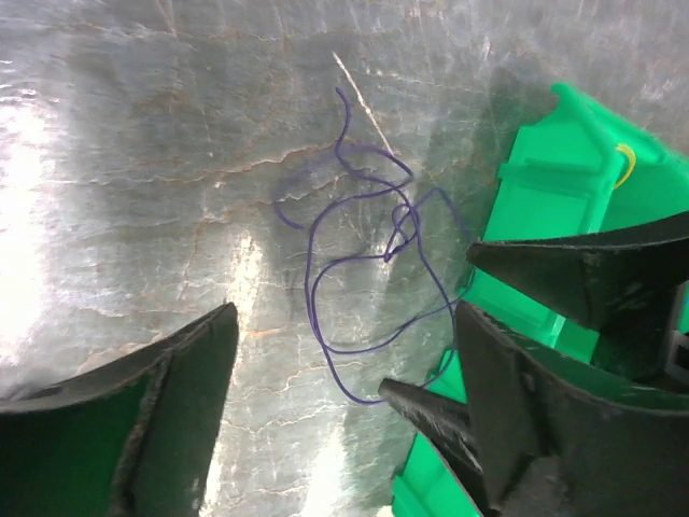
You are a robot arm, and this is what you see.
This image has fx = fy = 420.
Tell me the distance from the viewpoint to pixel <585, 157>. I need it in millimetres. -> about 226 millimetres
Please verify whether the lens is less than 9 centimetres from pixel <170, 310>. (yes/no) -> no
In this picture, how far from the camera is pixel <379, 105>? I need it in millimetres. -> about 230 millimetres
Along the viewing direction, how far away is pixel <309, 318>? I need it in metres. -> about 0.250 metres
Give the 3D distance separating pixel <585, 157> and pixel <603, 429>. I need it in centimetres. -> about 20.1 centimetres
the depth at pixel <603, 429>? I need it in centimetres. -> about 6.3 centimetres
